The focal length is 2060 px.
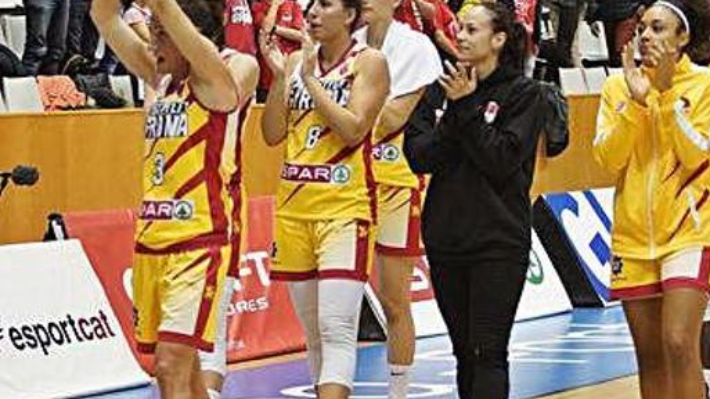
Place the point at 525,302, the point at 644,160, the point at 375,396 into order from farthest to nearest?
the point at 525,302
the point at 375,396
the point at 644,160

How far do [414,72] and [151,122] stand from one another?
6.04 feet

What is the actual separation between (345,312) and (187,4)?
1.67 meters

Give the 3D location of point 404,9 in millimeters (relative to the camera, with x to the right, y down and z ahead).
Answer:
(358, -1366, 14800)

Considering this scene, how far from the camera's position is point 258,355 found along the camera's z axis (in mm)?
13316

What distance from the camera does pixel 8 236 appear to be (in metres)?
13.3

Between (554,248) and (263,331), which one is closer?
(263,331)

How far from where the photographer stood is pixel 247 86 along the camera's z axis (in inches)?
315

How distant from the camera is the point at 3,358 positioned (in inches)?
458

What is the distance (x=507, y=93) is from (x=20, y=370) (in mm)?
4613

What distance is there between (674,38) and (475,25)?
2.54 feet

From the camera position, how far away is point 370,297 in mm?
14295

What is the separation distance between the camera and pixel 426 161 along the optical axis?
814cm

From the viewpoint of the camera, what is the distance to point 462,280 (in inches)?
320

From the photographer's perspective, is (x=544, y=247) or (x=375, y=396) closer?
(x=375, y=396)

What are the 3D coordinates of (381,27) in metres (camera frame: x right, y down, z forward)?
(0.12, -0.77, 9.27)

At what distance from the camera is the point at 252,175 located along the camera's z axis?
595 inches

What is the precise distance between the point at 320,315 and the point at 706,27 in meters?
2.05

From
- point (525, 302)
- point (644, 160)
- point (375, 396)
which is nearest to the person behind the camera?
point (644, 160)

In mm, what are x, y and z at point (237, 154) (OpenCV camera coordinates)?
(-473, -181, 8282)

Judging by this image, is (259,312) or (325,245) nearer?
(325,245)

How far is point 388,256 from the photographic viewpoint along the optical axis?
9.72 metres

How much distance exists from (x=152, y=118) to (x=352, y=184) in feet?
4.72
